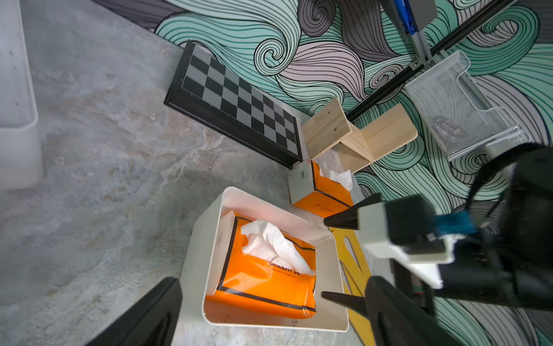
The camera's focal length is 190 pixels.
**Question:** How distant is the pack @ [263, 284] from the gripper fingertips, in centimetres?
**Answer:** 15.5 cm.

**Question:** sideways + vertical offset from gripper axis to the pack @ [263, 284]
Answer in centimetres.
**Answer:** 1.2 cm to the left, 12.5 cm down.

